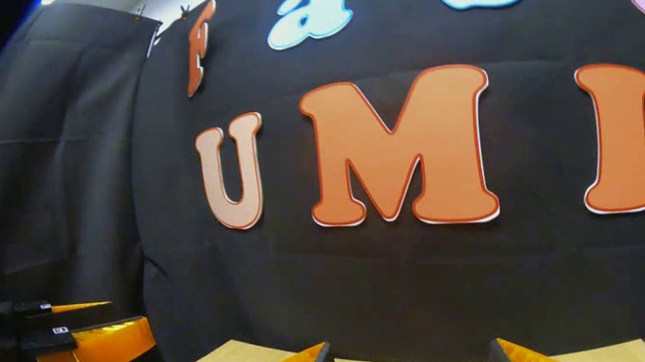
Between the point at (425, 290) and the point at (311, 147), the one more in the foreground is the point at (425, 290).
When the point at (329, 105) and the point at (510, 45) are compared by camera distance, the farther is the point at (329, 105).
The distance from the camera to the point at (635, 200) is 31 centimeters.
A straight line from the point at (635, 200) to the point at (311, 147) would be 62 centimeters long.
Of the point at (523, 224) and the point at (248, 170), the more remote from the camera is the point at (248, 170).
